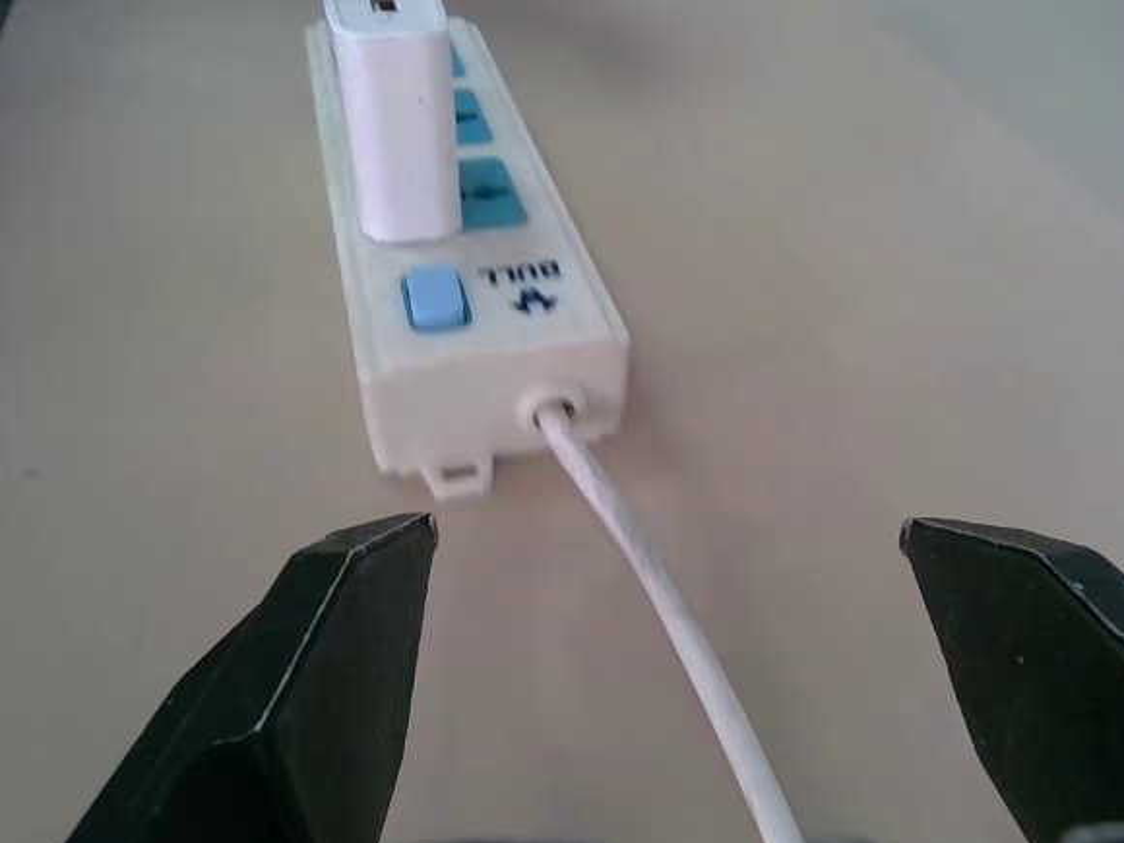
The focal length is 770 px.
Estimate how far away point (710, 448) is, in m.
0.208
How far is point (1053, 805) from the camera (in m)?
0.071
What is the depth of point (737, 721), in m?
0.124
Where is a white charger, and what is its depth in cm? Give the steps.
Location: (394, 123)
Opposite edges: (347, 124), (454, 110)
Apparent size = sqrt((454 - 347)^2 + (124 - 110)^2) = 108 px
True size: about 2.2 cm
Distance from the camera = focal length * true size / apparent size = 770 * 2.2 / 108 = 15.7 cm
